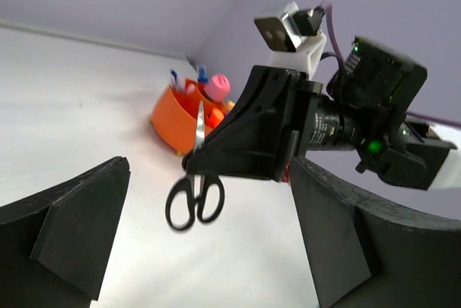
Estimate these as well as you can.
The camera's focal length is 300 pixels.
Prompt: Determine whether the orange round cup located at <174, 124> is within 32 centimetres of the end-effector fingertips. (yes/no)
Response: no

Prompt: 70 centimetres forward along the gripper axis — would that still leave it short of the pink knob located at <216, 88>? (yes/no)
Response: no

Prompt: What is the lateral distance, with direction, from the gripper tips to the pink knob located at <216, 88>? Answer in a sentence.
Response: In the left-right direction, the pink knob located at <216, 88> is displaced from the claw by 0.1 centimetres right.

